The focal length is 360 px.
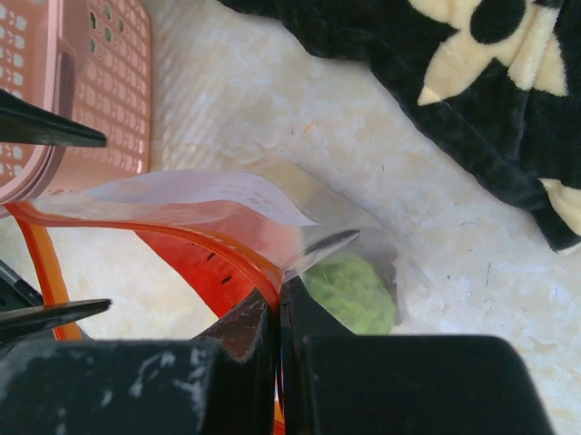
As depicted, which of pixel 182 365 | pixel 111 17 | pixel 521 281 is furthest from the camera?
pixel 521 281

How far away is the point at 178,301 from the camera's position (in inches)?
16.13

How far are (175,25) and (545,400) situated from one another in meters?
0.571

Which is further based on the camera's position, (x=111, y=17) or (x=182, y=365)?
(x=111, y=17)

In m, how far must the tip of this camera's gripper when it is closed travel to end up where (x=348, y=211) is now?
0.243

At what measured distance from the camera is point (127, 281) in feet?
1.378

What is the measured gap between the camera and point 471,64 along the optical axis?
0.262 meters

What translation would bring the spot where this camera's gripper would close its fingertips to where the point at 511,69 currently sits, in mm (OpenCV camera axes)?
(159, -126, 97)

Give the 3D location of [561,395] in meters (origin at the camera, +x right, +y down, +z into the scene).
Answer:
(0.268, 0.173, 0.348)

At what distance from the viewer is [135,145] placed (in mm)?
377

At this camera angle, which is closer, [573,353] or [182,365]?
[182,365]

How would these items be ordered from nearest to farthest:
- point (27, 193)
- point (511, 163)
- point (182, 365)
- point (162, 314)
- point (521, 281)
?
point (182, 365)
point (27, 193)
point (511, 163)
point (521, 281)
point (162, 314)

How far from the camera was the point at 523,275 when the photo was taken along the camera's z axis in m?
0.356

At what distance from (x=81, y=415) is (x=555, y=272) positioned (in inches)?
16.92

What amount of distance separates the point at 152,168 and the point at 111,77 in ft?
0.377

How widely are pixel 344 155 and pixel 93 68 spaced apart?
250 millimetres

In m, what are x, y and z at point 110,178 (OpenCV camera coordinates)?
(-0.173, -0.040, 0.340)

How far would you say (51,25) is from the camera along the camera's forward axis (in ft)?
0.827

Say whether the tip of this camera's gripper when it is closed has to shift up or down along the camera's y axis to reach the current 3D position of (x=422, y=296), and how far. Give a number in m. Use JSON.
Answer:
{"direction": "down", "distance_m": 0.060}

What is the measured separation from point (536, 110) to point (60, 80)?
0.345m

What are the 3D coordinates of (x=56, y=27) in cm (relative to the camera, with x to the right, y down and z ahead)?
(-16.7, -13.8, 25.1)

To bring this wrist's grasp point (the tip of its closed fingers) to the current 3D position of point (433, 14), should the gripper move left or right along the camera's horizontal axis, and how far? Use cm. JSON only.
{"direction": "right", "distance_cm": 10.6}

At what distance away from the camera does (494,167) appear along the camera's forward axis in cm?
31.0

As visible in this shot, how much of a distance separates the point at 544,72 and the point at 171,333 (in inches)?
16.65

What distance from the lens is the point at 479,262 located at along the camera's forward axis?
0.363 m

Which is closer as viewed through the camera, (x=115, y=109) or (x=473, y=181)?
(x=115, y=109)

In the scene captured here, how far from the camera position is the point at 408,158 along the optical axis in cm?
37.5
